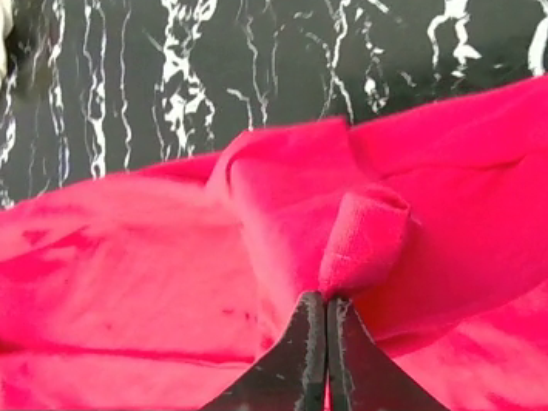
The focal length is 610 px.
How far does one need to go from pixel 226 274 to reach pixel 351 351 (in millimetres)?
303

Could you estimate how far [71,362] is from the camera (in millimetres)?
511

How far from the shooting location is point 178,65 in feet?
1.45

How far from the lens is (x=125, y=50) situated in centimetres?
48.3

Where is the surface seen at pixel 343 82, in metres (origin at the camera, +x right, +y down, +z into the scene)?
(0.040, -0.069, 0.343)

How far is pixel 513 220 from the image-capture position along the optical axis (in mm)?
222

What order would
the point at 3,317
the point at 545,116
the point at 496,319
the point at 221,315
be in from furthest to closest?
the point at 3,317, the point at 221,315, the point at 496,319, the point at 545,116

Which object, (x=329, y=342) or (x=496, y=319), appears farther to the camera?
(x=496, y=319)

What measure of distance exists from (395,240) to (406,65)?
18.5 cm

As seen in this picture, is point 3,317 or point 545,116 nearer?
point 545,116

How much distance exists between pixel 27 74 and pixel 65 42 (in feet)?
0.23

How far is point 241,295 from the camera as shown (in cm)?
39.3

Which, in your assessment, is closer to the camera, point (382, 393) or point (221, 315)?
point (382, 393)

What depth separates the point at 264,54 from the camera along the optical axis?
385 mm

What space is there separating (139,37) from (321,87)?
183 mm

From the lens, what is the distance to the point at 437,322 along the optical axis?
0.619ft

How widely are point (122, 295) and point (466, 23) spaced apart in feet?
1.06

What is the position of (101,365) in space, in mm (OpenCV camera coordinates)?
(-135, 126, 485)

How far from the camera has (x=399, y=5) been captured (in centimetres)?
31.9

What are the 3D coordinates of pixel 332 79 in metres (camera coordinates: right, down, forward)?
(0.034, -0.072, 0.348)

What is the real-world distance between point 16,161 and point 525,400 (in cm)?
50.9

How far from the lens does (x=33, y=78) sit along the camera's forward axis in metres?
0.58

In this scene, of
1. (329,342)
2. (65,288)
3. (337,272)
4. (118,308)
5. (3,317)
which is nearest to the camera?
(329,342)
